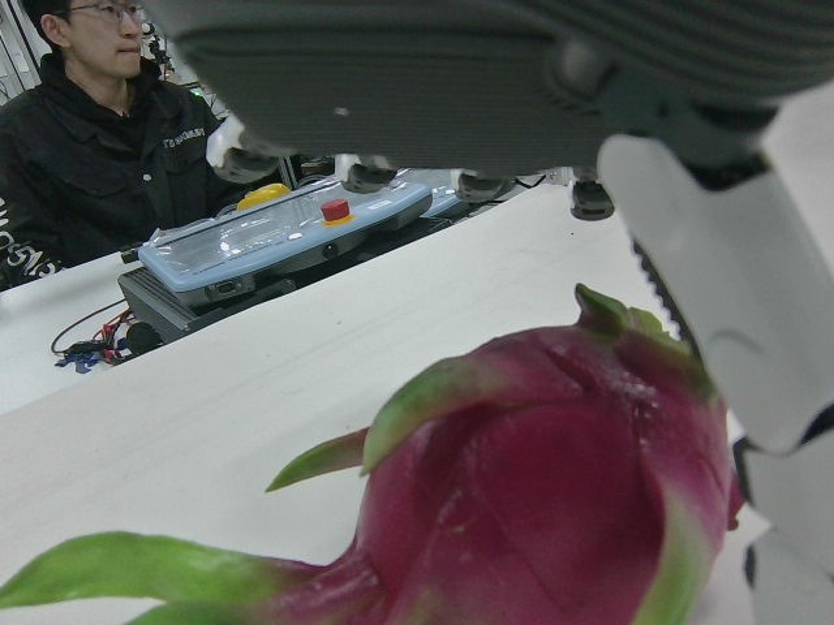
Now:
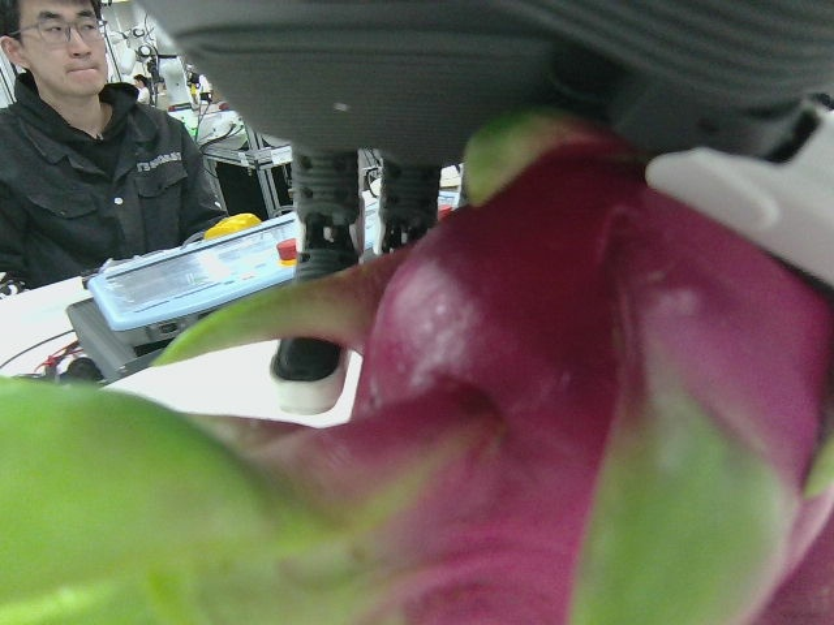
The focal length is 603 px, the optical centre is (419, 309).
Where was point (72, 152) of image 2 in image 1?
[100, 131]
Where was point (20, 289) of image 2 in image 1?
[58, 268]
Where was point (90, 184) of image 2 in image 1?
[119, 161]
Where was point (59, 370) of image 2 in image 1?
[117, 337]
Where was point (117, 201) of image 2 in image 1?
[146, 177]
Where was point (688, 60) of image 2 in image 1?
on the gripper
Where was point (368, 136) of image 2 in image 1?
on the gripper
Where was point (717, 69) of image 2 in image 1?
on the gripper
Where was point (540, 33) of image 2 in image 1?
on the gripper
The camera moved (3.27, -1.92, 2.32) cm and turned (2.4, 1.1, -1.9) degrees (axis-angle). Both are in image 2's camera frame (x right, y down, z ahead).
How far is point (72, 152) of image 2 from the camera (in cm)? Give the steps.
In image 1: (100, 131)
Lens distortion: small
Corrected for the turn = (100, 131) rotated by (-2.4, -1.1, 1.9) degrees = (95, 146)
Parallax in x = 95 - 72 = 23 px
Pixels from centre = 95 - 419 = -324 px
Depth = (focal length * move right - pixels from centre * move ahead) / parallax = (603 * 3.27 - (-324) * 2.32) / 23 = (1971.81 - (-751.68)) / 23 = 2723.49 / 23 = 118.4 cm
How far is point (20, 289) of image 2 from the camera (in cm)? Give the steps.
In image 1: (58, 268)
Lens distortion: small
Corrected for the turn = (58, 268) rotated by (-2.4, -1.1, 1.9) degrees = (44, 281)
Parallax in x = 44 - 20 = 24 px
Pixels from centre = 44 - 419 = -375 px
Depth = (focal length * move right - pixels from centre * move ahead) / parallax = (603 * 3.27 - (-375) * 2.32) / 24 = (1971.81 - (-870)) / 24 = 2841.81 / 24 = 118.4 cm
